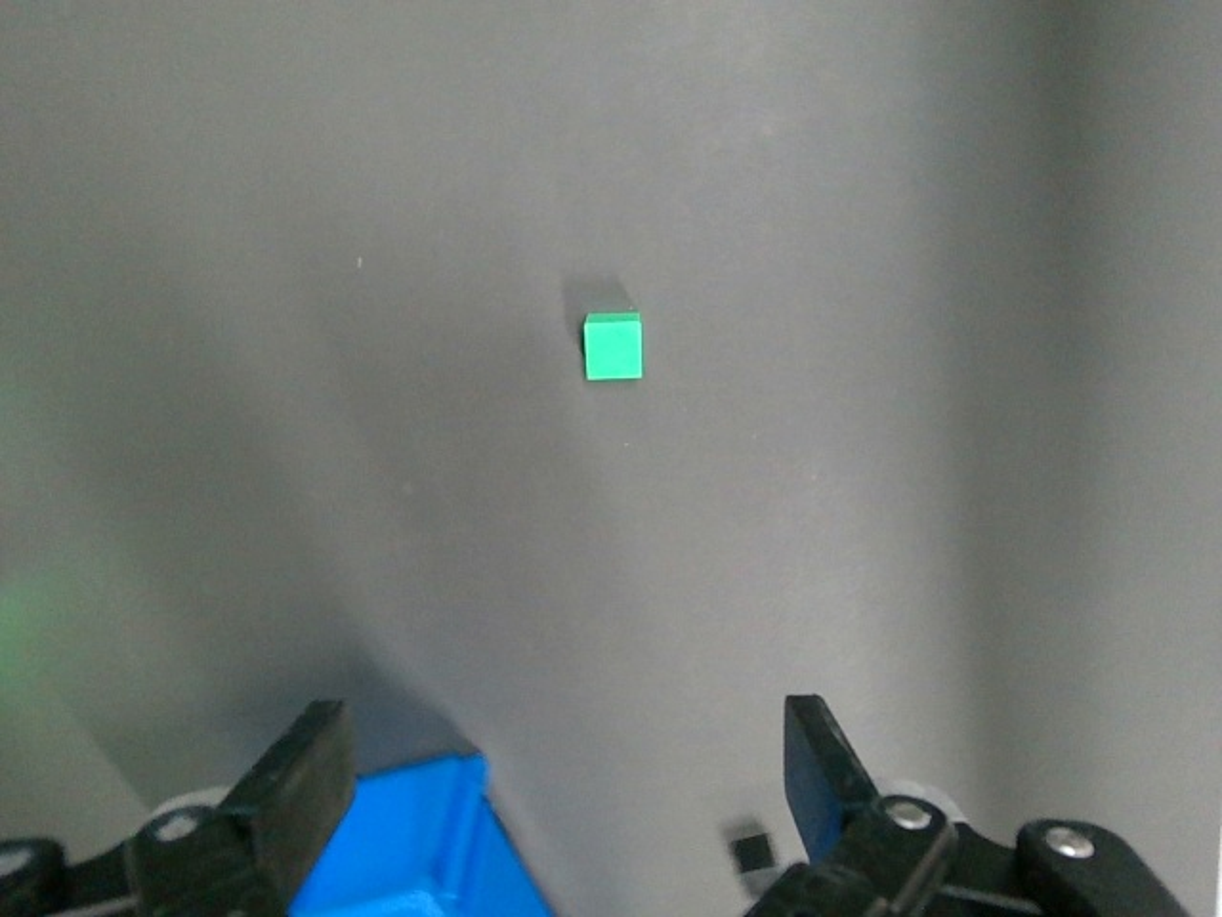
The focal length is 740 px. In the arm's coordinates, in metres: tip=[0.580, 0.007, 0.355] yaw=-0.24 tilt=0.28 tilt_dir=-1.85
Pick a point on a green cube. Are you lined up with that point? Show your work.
Green cube: at (613, 333)
Spot straight below the gripper: (604, 377)
Error right in the image ≈ 0.006 m
Error up in the image ≈ 0.028 m
Image right, in the arm's axes = (cos(yaw), sin(yaw)) = (cos(-0.24), sin(-0.24)) = (0.971, -0.238)
Image up, in the arm's axes = (-sin(yaw), cos(yaw)) = (0.238, 0.971)
Move = error right · image right + error up · image up = 0.006 · (0.971, -0.238) + 0.028 · (0.238, 0.971) = (0.012, 0.026) m
New position = tip + move = (0.580, 0.007) + (0.012, 0.026) = (0.592, 0.033) m
Distance to move = √(0.012² + 0.026²) = 0.029 m
Lined up (within 0.02 m)? 0.029 ≥ 0.02, so no
